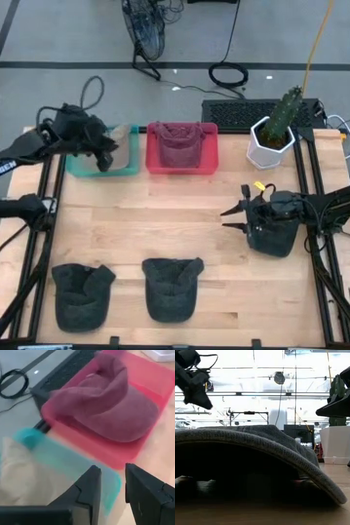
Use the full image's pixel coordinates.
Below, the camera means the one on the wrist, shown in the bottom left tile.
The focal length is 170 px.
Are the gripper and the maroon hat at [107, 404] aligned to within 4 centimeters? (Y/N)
Y
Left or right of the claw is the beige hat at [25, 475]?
The answer is left.
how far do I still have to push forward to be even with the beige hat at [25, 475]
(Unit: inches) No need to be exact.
It's 4 inches.
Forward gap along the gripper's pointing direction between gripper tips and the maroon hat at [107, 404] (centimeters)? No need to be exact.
Still 20 centimeters.
